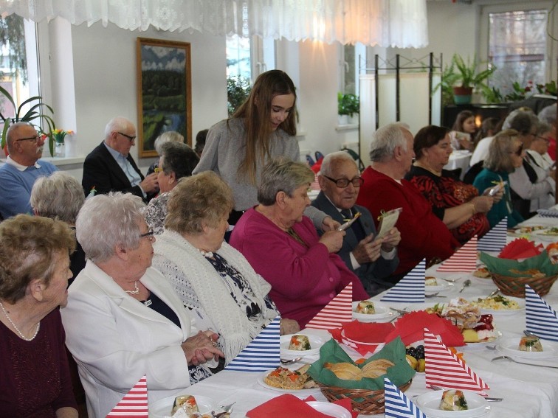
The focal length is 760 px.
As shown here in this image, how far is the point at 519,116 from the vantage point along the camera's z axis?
661 cm

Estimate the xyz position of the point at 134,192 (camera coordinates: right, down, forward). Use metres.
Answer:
(-0.97, -0.11, 5.07)

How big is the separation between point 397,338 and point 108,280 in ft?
2.87

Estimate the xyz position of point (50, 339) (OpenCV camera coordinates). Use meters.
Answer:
(-0.63, 0.36, 2.08)

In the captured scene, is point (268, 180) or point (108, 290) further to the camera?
point (268, 180)

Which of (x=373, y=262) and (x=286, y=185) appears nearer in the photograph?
(x=286, y=185)

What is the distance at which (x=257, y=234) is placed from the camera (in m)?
3.09

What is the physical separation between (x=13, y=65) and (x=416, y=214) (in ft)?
11.0

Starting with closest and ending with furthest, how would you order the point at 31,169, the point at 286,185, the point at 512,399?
the point at 512,399 → the point at 286,185 → the point at 31,169

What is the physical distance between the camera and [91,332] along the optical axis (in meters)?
2.17

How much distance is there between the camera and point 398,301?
2939mm

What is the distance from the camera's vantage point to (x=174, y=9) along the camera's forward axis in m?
5.17

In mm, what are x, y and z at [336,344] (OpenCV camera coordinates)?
(155, 363, 2021)

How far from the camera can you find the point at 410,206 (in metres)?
4.16

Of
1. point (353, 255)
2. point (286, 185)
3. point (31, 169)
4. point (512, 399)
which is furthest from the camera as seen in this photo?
point (31, 169)

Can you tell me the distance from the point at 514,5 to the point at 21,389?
1102 cm

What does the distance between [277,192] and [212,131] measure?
3.30 ft

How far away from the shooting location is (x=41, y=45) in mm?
5770

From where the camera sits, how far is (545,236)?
14.6 ft

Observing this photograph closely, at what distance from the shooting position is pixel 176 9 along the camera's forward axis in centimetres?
518

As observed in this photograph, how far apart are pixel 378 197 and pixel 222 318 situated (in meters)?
1.76

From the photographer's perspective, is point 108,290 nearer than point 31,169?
Yes

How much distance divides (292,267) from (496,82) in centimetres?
958
